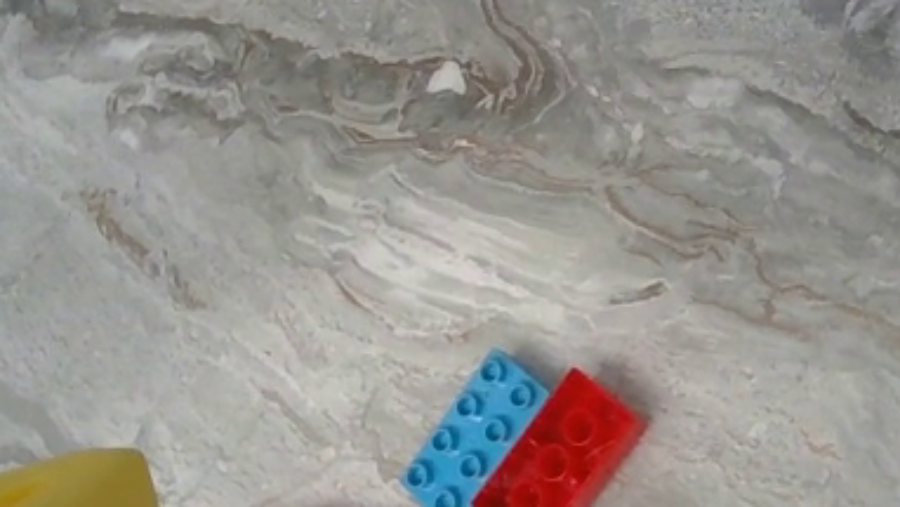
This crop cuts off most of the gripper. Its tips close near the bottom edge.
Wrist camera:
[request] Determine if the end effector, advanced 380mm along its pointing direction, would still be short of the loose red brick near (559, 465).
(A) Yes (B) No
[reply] B
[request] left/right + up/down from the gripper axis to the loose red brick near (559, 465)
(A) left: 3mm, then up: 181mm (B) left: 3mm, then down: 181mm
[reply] B
